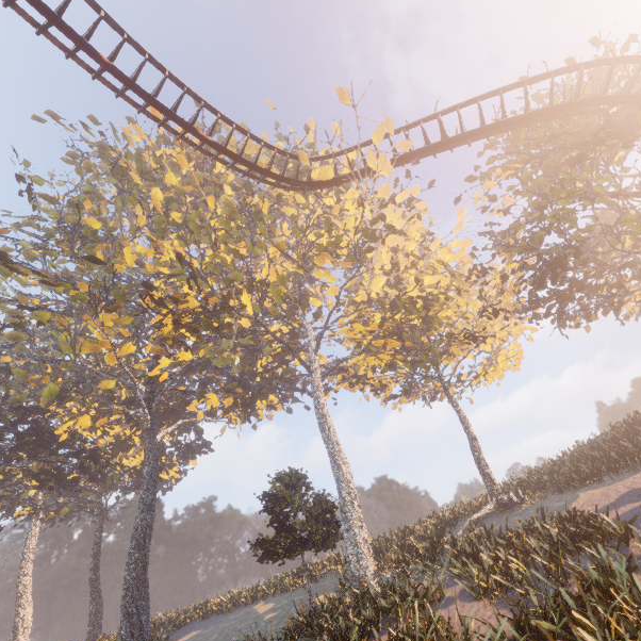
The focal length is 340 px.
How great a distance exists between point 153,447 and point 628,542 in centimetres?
2508

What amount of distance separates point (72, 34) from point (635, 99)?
2157 cm

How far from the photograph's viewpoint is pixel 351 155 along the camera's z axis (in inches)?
1133

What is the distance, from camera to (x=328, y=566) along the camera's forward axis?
2423 centimetres

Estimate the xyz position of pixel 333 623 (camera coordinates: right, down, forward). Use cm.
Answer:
(46, 1033, 1183)

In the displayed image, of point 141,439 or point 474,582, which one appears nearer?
point 474,582

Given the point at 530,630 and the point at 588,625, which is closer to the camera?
the point at 588,625

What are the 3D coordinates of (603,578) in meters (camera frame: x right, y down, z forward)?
(5.75, 5.24, 7.01)

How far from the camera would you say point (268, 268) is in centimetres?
1937

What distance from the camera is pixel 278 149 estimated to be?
18643mm

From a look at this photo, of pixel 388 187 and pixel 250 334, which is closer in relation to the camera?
pixel 388 187

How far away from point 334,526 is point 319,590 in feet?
19.2

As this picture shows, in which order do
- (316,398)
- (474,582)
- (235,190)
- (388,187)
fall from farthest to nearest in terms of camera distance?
(235,190), (316,398), (388,187), (474,582)

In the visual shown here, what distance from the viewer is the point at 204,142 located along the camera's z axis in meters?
16.3

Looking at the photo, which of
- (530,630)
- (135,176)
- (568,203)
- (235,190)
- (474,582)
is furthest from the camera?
(235,190)

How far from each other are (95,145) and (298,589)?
3685 cm

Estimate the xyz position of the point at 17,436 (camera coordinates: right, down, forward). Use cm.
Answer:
(-2523, 957, 2865)

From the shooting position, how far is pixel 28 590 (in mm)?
32334

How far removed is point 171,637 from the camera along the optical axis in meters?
22.9

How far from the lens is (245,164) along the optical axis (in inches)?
703

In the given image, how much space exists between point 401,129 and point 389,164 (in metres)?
2.02

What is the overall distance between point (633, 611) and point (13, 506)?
46.6 metres

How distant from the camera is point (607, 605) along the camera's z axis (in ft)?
20.4
